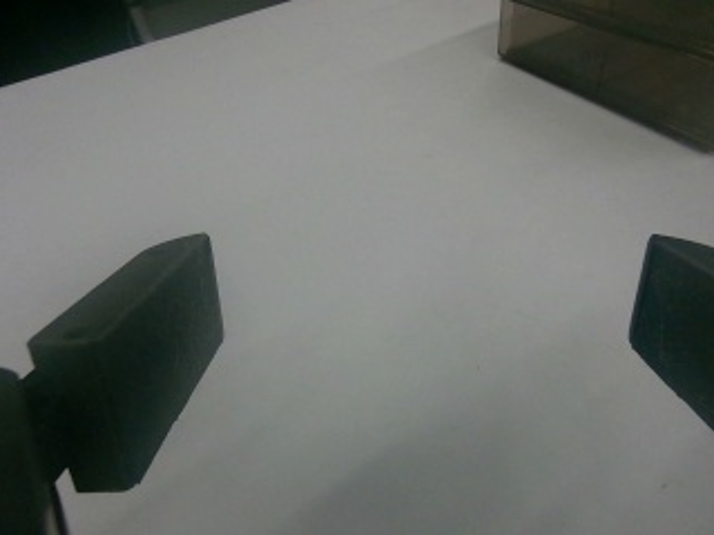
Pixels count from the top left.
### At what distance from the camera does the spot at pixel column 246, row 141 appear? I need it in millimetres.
244

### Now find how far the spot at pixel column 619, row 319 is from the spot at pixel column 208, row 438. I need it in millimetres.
125

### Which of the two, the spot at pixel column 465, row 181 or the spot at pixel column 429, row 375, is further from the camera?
spot at pixel column 465, row 181

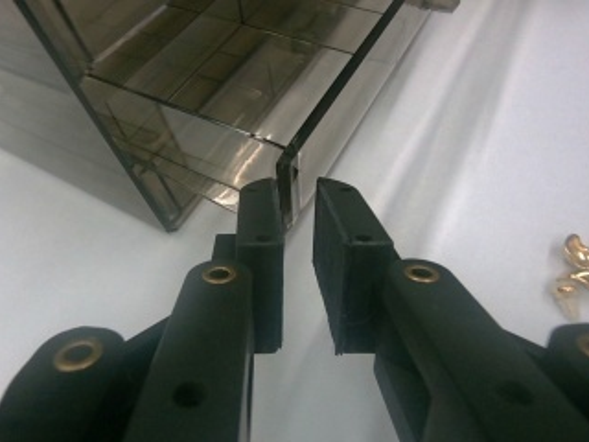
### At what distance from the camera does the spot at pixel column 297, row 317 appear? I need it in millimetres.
135

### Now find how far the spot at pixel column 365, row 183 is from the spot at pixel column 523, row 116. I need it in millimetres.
76

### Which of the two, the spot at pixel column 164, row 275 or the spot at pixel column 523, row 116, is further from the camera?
spot at pixel column 523, row 116

